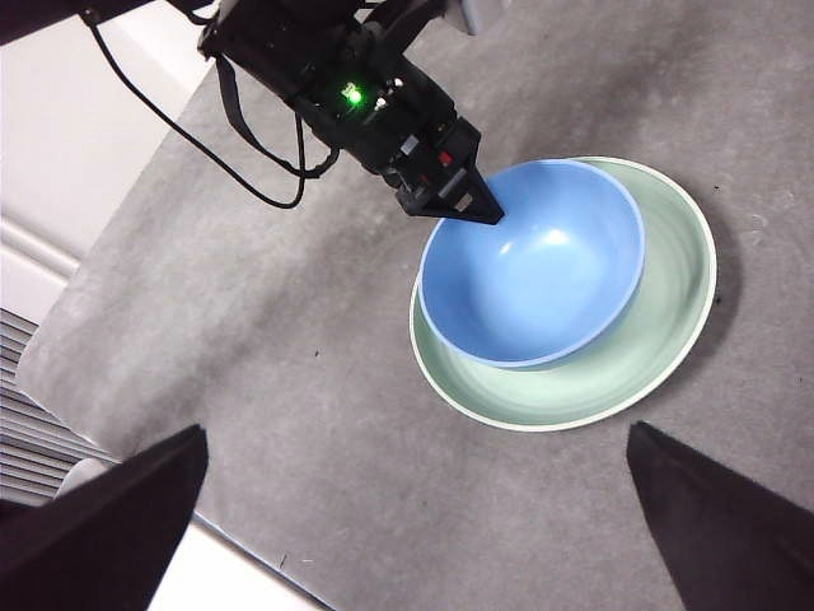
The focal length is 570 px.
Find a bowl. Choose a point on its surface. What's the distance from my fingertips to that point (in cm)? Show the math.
Where the fingertips would meet: at (421, 441), depth: about 12.3 cm
Bowl: at (518, 292), depth: about 39.3 cm
Forward = object depth - fingertip depth = 39.3 - 12.3 = 27.0 cm
Right of the fingertips: about 6.8 cm
Down from the fingertips: about -3.8 cm
Total distance = sqrt(forward^2 + right^2 + down^2) = sqrt(27.0^2 + 6.8^2 + (-3.8)^2) = 28.1 cm
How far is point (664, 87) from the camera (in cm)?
42.9
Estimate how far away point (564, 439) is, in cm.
34.4
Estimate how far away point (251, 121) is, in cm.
72.6
